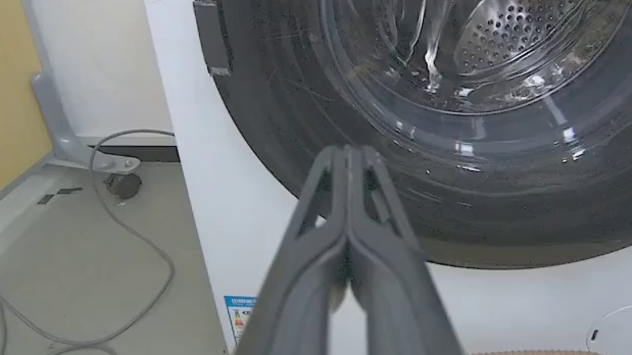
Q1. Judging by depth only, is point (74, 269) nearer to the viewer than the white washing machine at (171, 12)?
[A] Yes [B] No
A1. B

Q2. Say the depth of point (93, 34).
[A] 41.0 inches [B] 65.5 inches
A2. A

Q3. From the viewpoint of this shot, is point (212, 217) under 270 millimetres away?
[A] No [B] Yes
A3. A

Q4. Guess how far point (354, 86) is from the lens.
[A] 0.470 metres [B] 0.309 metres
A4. A

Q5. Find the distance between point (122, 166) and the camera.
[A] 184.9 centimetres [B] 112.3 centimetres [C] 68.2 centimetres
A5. B

